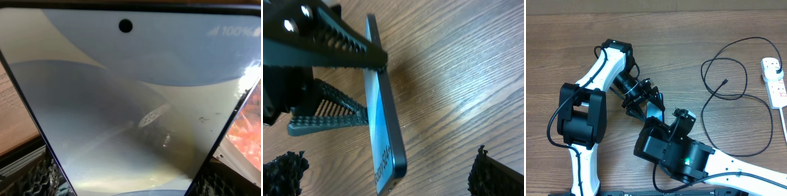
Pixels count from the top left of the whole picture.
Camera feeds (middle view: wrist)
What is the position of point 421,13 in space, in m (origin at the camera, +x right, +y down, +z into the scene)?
(0.042, -0.129, 0.269)

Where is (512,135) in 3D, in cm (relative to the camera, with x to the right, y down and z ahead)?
(14.1, 4.5, 21.0)

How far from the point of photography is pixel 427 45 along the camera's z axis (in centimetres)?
26.2

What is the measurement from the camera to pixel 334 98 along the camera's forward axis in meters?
0.194

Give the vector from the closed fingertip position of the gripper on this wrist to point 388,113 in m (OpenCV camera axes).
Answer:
(0.000, -0.025, 0.018)

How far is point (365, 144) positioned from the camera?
0.301 meters

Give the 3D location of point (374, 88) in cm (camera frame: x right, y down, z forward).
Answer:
(-1.6, -0.8, 14.2)

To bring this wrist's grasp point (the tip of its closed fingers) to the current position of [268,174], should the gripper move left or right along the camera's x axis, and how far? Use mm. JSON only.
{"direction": "left", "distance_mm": 46}

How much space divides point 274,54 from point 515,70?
243 millimetres

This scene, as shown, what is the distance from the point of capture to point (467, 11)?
0.240 metres

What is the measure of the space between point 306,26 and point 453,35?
19.7 cm

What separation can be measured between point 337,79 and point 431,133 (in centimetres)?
20.3

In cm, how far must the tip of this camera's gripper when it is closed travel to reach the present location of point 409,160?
18.1

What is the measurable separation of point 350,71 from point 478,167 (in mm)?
276

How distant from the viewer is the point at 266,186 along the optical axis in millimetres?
66

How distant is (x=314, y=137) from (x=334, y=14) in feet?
0.967

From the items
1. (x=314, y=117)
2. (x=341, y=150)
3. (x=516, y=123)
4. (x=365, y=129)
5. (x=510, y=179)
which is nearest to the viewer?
(x=510, y=179)

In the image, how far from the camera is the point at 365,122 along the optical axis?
18.3 centimetres

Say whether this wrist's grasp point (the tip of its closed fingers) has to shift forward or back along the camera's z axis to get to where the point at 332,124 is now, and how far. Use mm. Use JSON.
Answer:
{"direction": "forward", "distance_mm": 78}

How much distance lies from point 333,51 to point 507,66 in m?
0.206

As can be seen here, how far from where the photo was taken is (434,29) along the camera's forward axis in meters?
0.259

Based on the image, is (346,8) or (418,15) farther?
(346,8)

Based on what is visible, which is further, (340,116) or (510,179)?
(340,116)

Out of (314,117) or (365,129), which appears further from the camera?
(365,129)

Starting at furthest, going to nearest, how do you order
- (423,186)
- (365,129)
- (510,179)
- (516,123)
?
(365,129), (423,186), (516,123), (510,179)

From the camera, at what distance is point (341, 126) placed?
17.7 cm

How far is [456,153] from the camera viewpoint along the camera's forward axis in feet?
0.775
